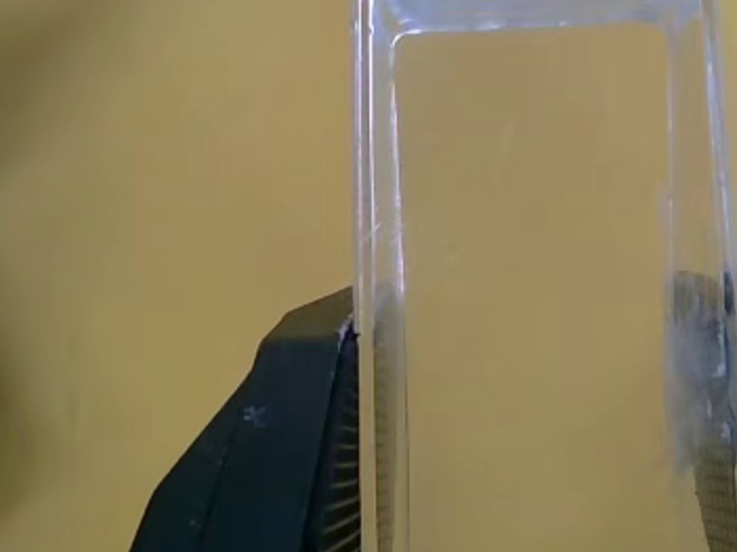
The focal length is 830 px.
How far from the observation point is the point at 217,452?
2.68 inches

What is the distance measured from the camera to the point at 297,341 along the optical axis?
77mm

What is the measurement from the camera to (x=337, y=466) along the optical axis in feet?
0.221

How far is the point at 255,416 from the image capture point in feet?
0.230

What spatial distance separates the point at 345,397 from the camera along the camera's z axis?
0.241 ft

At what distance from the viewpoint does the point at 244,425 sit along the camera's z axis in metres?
0.069

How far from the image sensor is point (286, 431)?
0.069 m

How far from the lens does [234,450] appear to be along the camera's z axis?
0.068m

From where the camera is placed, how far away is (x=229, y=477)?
0.217 feet

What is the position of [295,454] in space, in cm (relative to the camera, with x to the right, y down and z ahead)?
(-0.6, 1.4, 6.7)
